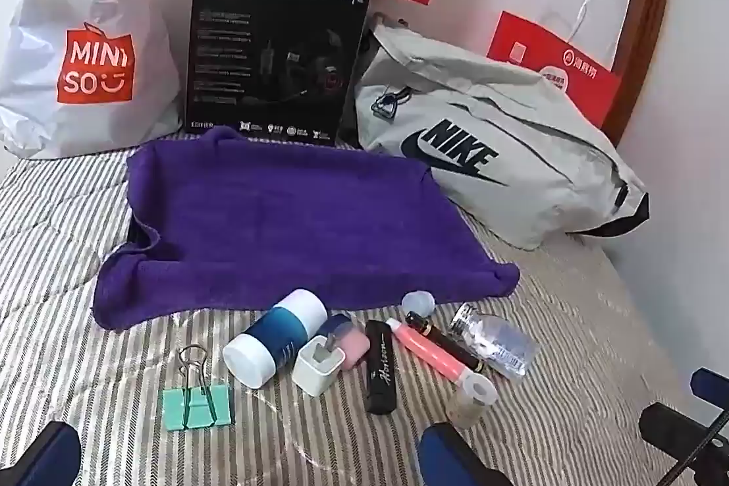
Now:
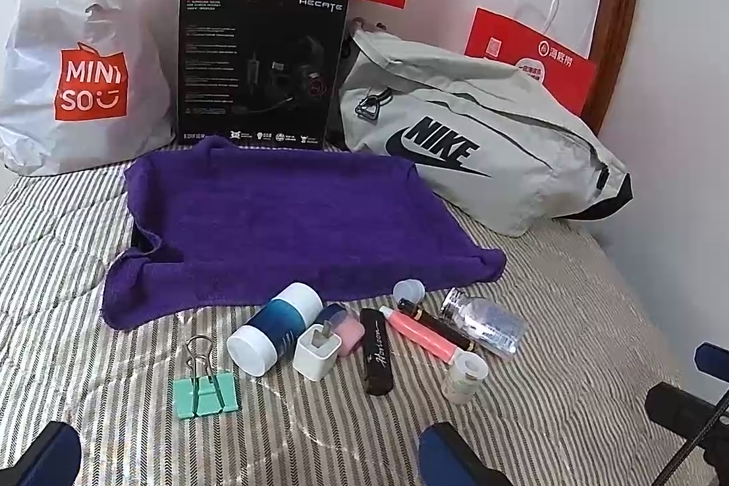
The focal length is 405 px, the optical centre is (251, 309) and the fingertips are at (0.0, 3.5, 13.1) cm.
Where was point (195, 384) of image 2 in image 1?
[187, 395]
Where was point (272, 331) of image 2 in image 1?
[272, 341]
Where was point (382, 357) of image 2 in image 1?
[387, 374]
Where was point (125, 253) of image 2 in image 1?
[120, 248]
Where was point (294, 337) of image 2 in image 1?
[295, 348]
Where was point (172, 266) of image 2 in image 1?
[169, 264]
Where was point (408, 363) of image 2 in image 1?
[413, 381]
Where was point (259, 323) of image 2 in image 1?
[259, 332]
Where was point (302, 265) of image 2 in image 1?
[307, 270]
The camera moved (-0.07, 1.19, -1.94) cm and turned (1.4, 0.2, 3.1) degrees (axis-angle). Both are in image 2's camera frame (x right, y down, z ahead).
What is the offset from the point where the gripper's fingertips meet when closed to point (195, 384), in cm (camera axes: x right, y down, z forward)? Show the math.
Same point in image 1: (187, 395)
Lens distortion: small
Without the rotation = (187, 395) rotated by (-1.4, -0.2, -3.1) degrees = (190, 409)
Shift in y = 409 - 384 = 25 px
Pixels from centre = 409 - 309 = 100 px
Depth = (focal length * move down - pixels from centre * move ahead) / shift = (405 * 1.19 - 100 * (-1.94)) / 25 = (481.95 - (-194)) / 25 = 675.95 / 25 = 27.0 cm
Right of the camera = (x - centre x) * depth / focal length = (195 - 251) * 27.0 / 405 = -3.7 cm
Down from the camera = (y - centre y) * depth / focal length = (384 - 309) * 27.0 / 405 = 5.0 cm
From the fingertips = (right, down, depth) - fingertips = (-3.7, 5.0, 27.0) - (0.0, 3.5, 13.1) = (-3.7, 1.5, 13.9) cm
Between the fingers? no
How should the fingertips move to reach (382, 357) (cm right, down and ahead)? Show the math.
Same point in image 1: (387, 374)
Lens distortion: small
Without the rotation = (387, 374) rotated by (-1.4, -0.2, -3.1) degrees = (390, 377)
Shift in y = 377 - 357 = 20 px
Pixels from centre = 377 - 309 = 68 px
Depth = (focal length * move down - pixels from centre * move ahead) / shift = (405 * 1.19 - 68 * (-1.94)) / 20 = (481.95 - (-131.92)) / 20 = 613.87 / 20 = 30.7 cm
Right of the camera ~ 10.4 cm
Down from the camera ~ 3.8 cm
From the fingertips = (right, down, depth) - fingertips = (10.4, 3.8, 30.7) - (0.0, 3.5, 13.1) = (10.4, 0.3, 17.6) cm
Between the fingers? no
